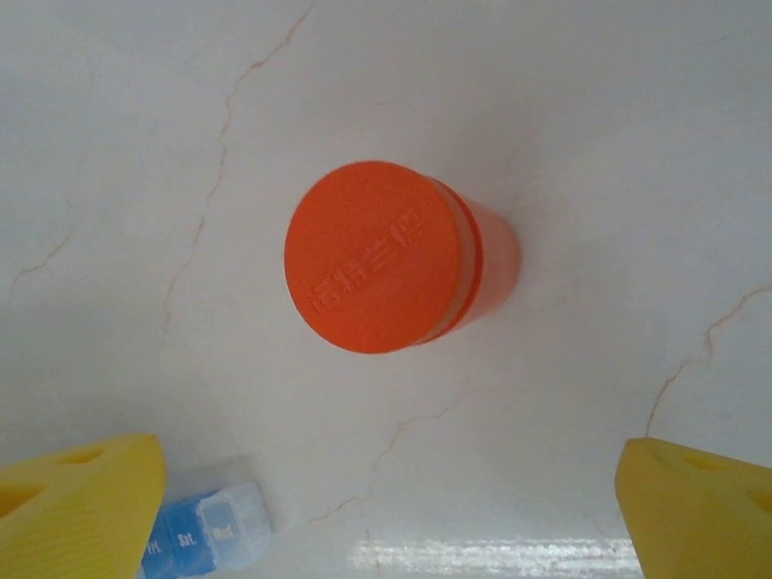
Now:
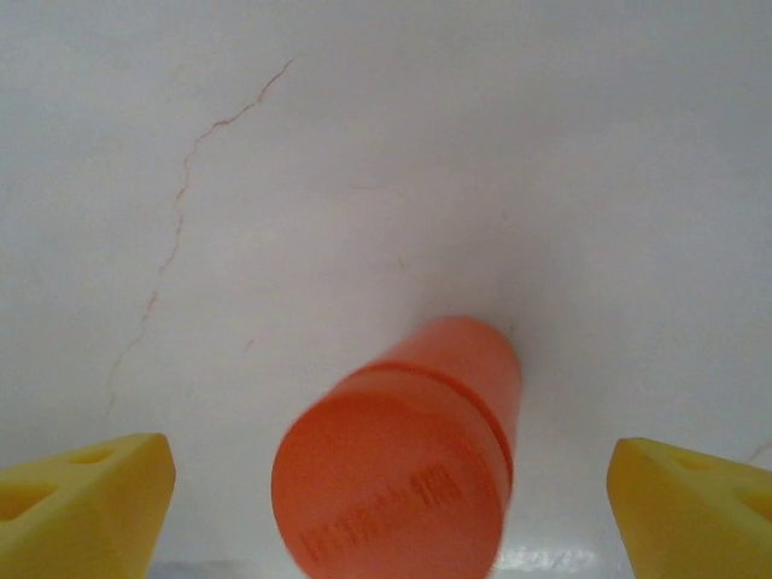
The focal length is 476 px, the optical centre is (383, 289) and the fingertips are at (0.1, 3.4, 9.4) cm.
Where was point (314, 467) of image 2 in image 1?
[317, 231]
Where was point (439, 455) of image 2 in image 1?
[411, 202]
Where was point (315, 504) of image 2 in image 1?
[318, 263]
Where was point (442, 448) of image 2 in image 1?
[413, 196]
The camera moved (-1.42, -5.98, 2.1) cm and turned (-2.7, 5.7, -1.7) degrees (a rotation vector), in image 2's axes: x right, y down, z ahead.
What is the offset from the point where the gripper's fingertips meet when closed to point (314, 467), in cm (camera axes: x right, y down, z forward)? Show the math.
In image 1: (317, 231)
Lens distortion: small
Without the rotation = (317, 231) rotated by (2.7, -5.7, 1.7) degrees = (269, 204)
Shift in y = 204 - 467 = -263 px
Pixels from centre = 204 - 289 = -85 px
Depth = (focal length * move down - pixels from centre * move ahead) / shift = (476 * (-5.98) - (-85) * 2.1) / (-263) = (-2846.48 - (-178.5)) / (-263) = -2667.98 / (-263) = 10.1 cm
Right of the camera = (x - centre x) * depth / focal length = (314 - 383) * 10.1 / 476 = -1.5 cm
Down from the camera = (y - centre y) * depth / focal length = (467 - 289) * 10.1 / 476 = 3.8 cm
From the fingertips = (right, down, depth) - fingertips = (-1.5, 3.8, 10.1) - (0.1, 3.4, 9.4) = (-1.6, 0.4, 0.7) cm
Between the fingers? yes
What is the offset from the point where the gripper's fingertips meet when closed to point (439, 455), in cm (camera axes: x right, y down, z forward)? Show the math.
In image 1: (411, 202)
Lens distortion: small
Without the rotation = (411, 202) rotated by (2.7, -5.7, 1.7) degrees = (367, 179)
Shift in y = 179 - 455 = -276 px
Pixels from centre = 179 - 289 = -110 px
Depth = (focal length * move down - pixels from centre * move ahead) / shift = (476 * (-5.98) - (-110) * 2.1) / (-276) = (-2846.48 - (-231)) / (-276) = -2615.48 / (-276) = 9.5 cm
Right of the camera = (x - centre x) * depth / focal length = (439 - 383) * 9.5 / 476 = 1.1 cm
Down from the camera = (y - centre y) * depth / focal length = (455 - 289) * 9.5 / 476 = 3.3 cm
From the fingertips = (right, down, depth) - fingertips = (1.1, 3.3, 9.5) - (0.1, 3.4, 9.4) = (1.0, -0.1, 0.1) cm
Between the fingers? yes
